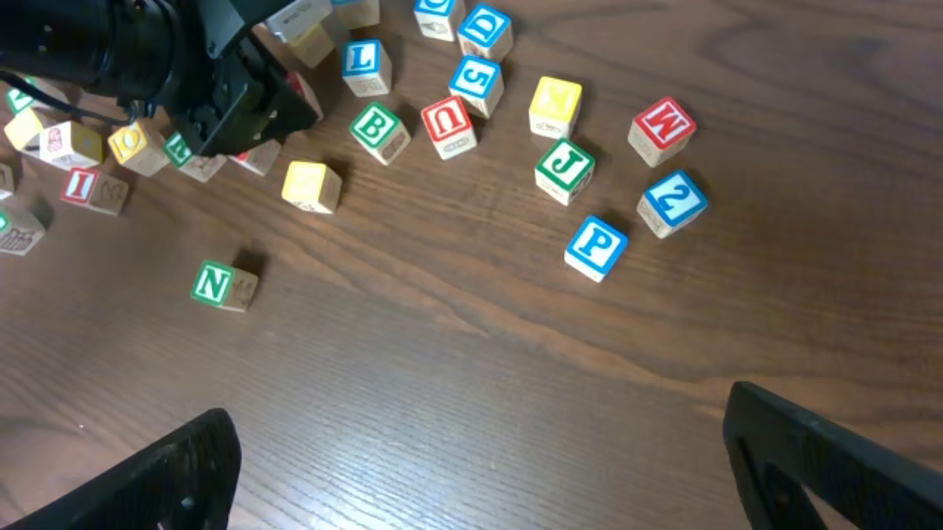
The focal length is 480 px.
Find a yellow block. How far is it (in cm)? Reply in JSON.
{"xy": [554, 105], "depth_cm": 33.4}
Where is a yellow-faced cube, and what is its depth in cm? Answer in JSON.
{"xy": [313, 183], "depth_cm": 35.3}
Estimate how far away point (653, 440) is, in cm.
30.7
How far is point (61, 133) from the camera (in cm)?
40.5
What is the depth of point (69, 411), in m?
0.384
